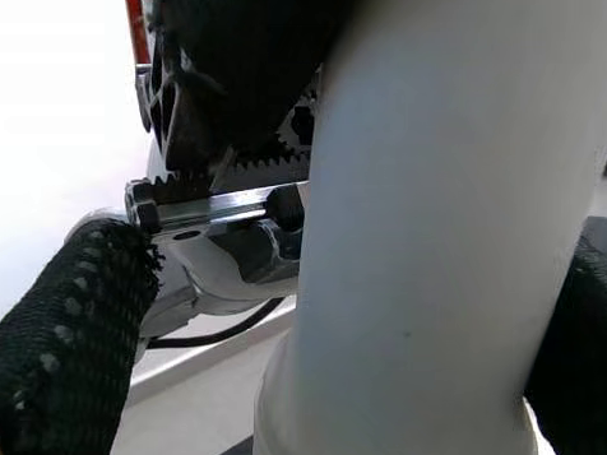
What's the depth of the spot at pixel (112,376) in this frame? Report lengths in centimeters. Looks like 6.3 cm.
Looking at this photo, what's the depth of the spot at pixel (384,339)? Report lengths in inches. I'd say 2.6 in.
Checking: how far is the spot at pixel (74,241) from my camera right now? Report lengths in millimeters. 76 mm or so.
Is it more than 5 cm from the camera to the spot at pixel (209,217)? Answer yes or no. Yes
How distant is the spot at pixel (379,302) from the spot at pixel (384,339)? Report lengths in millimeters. Best guess: 5 mm.
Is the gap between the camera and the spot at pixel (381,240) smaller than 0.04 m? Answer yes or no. No
